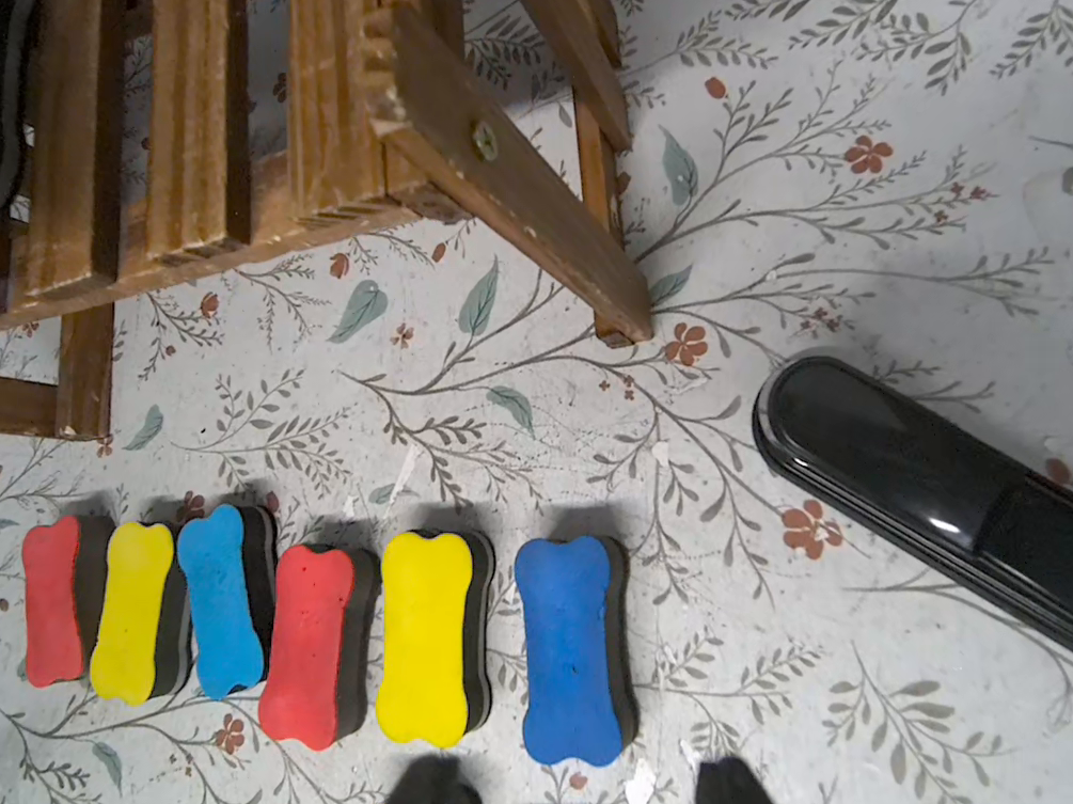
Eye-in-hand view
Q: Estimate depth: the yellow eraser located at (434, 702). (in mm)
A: The camera is 263 millimeters from the yellow eraser located at (434, 702).
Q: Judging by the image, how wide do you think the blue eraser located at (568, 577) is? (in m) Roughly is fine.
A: Approximately 0.03 meters.
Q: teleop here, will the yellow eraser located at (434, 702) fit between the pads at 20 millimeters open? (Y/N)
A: N.
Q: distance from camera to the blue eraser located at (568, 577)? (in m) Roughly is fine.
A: It's 0.25 meters away.
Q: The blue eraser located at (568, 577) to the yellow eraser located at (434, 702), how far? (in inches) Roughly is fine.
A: They're about 3 inches apart.
